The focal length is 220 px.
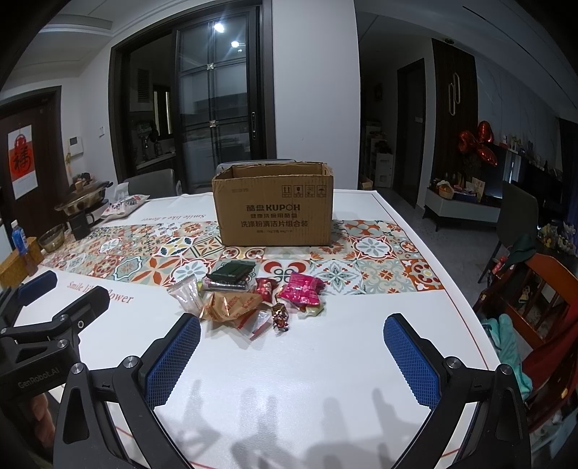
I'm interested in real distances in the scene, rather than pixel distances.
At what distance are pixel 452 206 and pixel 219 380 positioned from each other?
2554 millimetres

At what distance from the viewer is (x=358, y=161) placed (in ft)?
4.872

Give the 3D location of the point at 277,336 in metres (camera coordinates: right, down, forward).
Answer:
(-0.020, 0.115, 0.278)

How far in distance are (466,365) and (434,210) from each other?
241.0cm

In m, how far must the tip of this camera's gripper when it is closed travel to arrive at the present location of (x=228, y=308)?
0.152

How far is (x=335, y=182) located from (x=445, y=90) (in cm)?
188.7

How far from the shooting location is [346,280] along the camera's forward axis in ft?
1.215

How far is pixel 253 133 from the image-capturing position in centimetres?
149.3

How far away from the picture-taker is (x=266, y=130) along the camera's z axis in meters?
1.404

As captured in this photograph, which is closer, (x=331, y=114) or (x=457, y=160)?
(x=331, y=114)

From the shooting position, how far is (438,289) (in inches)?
12.98

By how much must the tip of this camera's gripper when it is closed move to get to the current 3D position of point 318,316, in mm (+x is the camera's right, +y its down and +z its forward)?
(35, 60, 177)

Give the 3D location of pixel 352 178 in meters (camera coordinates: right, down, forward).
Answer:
(0.444, -0.523, 1.551)

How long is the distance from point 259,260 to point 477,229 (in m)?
2.960

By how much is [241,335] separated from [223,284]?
0.099 meters

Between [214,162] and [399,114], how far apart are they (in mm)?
2933

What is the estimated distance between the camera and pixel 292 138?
4.692 feet

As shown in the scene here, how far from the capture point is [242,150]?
1.588 m

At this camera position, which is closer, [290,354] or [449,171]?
[290,354]

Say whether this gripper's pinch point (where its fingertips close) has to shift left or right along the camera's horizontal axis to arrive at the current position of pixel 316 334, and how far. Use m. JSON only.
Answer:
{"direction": "right", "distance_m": 0.031}

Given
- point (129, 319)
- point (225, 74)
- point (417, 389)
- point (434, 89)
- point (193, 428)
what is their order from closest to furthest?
point (417, 389) < point (193, 428) < point (129, 319) < point (225, 74) < point (434, 89)

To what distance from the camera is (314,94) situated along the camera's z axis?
49.24 inches

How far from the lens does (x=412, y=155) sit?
266.8 centimetres

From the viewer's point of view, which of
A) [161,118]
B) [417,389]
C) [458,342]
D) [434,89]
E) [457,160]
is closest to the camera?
[417,389]

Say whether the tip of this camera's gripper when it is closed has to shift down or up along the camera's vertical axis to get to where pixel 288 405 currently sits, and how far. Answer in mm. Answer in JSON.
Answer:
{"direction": "down", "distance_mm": 131}

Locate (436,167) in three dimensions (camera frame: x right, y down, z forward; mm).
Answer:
(1681, -949, 2085)

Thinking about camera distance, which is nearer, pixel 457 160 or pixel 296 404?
pixel 296 404
